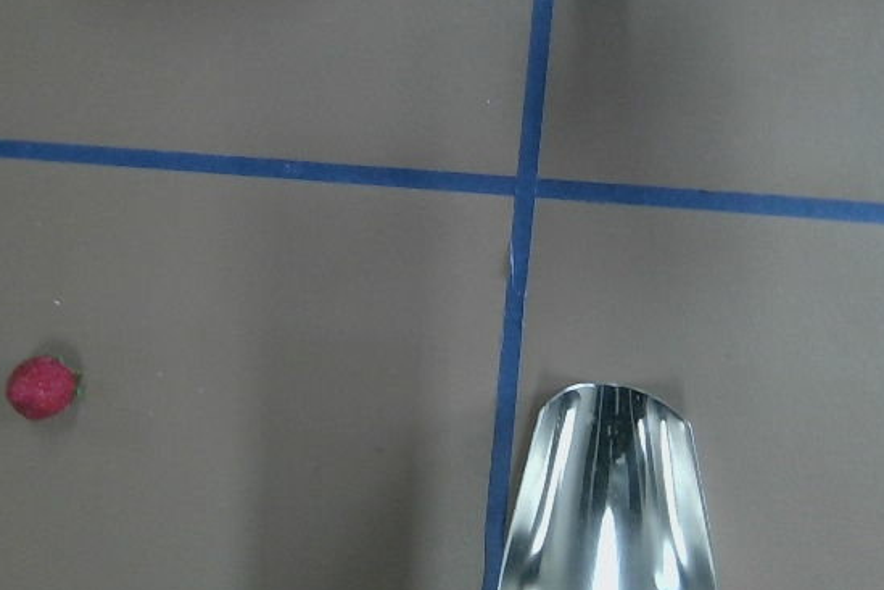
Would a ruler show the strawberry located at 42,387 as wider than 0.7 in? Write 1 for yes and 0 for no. 1
